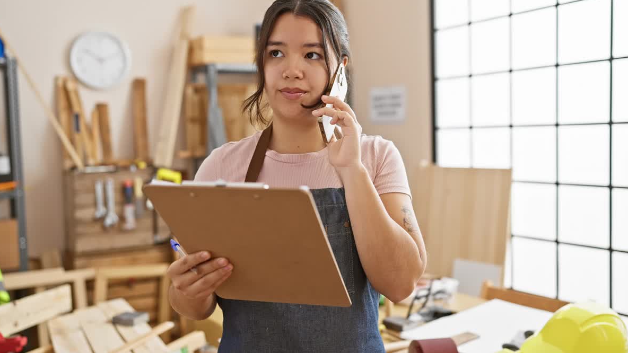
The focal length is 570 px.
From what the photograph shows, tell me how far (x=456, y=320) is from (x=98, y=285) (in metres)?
2.36

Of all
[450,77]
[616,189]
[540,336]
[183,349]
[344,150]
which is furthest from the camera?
[450,77]

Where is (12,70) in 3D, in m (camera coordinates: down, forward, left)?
(-0.64, 3.43, 1.82)

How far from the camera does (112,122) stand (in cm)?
416

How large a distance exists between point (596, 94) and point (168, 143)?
2778mm

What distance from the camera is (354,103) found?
4636 millimetres

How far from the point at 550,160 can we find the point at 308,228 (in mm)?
2882

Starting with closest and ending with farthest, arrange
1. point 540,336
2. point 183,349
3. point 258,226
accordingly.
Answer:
point 258,226
point 540,336
point 183,349

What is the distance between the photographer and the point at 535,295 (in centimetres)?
218

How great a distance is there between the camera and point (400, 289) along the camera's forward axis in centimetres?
119

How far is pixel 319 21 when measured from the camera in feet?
4.13

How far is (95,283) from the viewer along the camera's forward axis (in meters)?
3.54

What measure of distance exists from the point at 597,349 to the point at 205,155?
3.37m

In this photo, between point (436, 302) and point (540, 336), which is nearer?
point (540, 336)

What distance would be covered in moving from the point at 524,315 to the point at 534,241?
167 centimetres

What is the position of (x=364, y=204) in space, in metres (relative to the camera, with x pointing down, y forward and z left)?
(0.05, 1.13, -0.10)

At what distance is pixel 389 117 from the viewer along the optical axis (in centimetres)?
426

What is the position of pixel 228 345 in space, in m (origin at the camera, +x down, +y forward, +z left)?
(0.38, 1.29, 0.19)

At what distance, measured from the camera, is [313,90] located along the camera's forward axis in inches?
49.3

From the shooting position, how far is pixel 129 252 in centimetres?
385

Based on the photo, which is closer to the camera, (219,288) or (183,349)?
(219,288)

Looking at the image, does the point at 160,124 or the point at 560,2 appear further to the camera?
the point at 160,124

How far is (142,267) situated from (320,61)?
9.19 ft
